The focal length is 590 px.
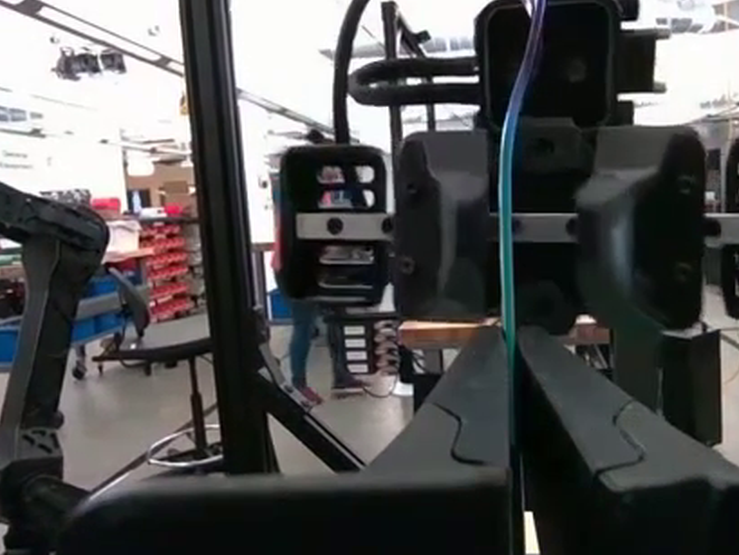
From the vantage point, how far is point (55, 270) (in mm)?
645

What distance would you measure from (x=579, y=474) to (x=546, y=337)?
0.123 ft

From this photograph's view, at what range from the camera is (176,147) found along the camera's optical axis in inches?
216.03

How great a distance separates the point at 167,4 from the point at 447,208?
17.148 ft

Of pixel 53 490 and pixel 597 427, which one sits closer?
pixel 597 427

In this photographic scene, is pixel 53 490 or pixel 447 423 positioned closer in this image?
pixel 447 423

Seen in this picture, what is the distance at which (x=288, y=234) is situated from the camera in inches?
8.30

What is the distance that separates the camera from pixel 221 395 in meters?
0.572

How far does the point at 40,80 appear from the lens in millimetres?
5201

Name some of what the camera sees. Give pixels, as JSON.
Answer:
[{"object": "blue-teal fork", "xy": [506, 212]}]

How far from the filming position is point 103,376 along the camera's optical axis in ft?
15.690

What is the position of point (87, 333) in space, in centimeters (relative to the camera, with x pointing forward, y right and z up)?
(438.2, -194.4, -38.7)

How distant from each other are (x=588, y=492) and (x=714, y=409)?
2.860 metres

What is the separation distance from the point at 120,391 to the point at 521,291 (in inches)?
180.21

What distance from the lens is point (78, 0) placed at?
14.677 feet

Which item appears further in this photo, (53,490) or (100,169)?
(100,169)

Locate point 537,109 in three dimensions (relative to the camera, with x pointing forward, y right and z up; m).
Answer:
(0.197, 0.058, 0.058)

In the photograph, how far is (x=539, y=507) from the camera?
0.079 metres
